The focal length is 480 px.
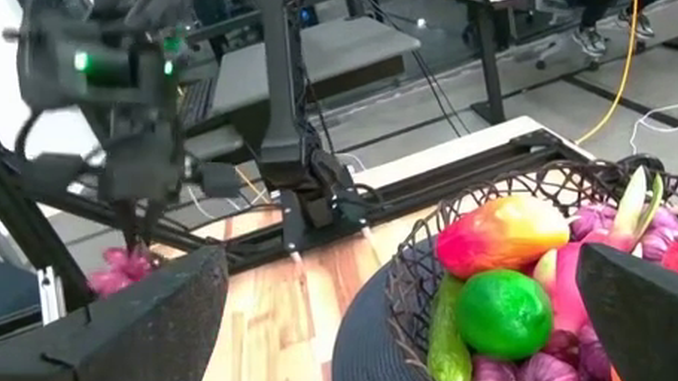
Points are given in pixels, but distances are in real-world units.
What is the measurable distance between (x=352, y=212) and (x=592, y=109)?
7.813ft

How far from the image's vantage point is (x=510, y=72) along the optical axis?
3.400 metres

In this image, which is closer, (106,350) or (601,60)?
(106,350)

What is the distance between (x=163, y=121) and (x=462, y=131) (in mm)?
2550

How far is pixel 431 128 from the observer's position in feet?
9.755

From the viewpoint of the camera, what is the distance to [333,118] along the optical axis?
11.862 ft

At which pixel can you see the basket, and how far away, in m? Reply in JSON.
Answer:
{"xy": [549, 314], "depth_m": 0.338}

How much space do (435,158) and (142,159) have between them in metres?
0.511

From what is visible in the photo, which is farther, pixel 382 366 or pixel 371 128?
pixel 371 128

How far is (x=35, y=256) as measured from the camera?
0.648 m

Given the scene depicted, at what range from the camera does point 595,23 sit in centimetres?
273.8

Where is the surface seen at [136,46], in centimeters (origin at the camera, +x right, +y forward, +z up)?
(-16.7, 40.5, 11.9)

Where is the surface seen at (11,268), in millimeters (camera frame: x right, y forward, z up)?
(-1126, 1718, -268)

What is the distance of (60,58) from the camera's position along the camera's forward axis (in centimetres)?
36.6

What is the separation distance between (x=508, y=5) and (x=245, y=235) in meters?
1.936

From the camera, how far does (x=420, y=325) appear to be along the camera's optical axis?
0.444 meters

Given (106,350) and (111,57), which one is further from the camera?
(111,57)

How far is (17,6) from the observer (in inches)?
124.25
